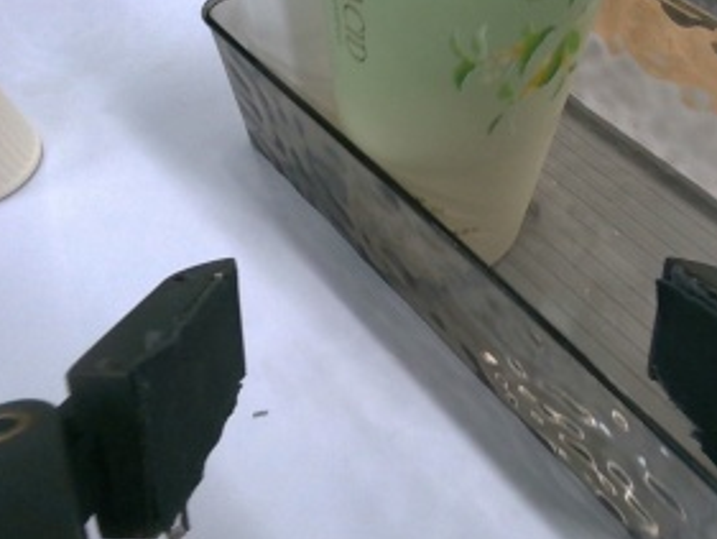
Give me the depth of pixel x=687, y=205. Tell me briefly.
Pixel x=687, y=205 lies at roughly 250 millimeters from the camera.
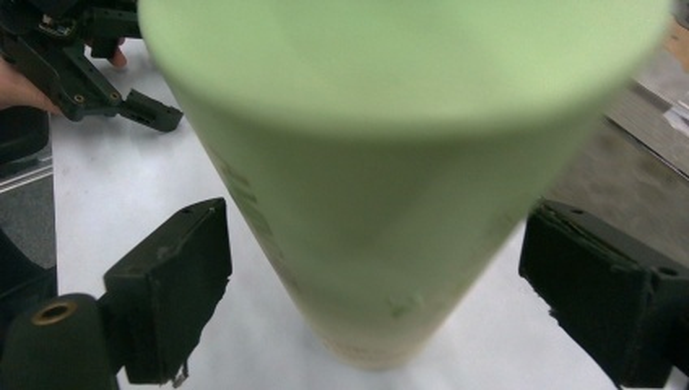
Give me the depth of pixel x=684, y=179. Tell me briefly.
Pixel x=684, y=179 lies at roughly 147 millimeters from the camera.
